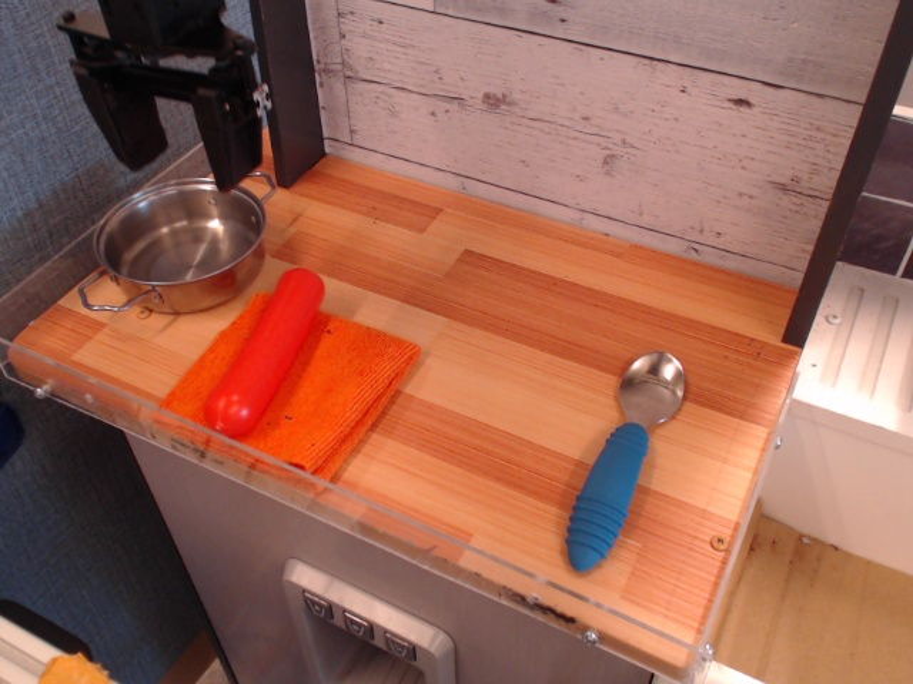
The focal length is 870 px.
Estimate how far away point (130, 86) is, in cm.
38.6
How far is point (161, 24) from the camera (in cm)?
35.3
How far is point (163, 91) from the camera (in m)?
0.379
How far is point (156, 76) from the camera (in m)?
0.379
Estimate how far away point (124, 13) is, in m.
0.351
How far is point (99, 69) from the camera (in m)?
0.384
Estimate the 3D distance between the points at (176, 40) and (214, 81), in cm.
2.3
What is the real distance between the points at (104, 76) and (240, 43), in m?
0.074
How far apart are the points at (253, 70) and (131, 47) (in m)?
0.049
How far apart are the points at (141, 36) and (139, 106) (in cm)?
5.6
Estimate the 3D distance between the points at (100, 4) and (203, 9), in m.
0.041
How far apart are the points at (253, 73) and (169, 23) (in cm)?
3.8
